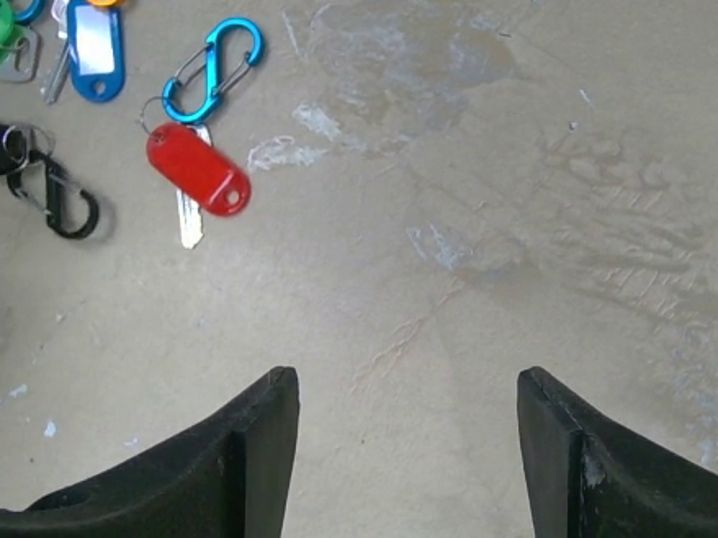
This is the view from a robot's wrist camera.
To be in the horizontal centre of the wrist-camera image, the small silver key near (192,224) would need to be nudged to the right.
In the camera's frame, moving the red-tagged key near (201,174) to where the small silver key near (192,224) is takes 0.5cm to the left, 2.0cm down and 0.4cm forward.
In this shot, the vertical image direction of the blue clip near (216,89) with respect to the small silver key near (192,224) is up.
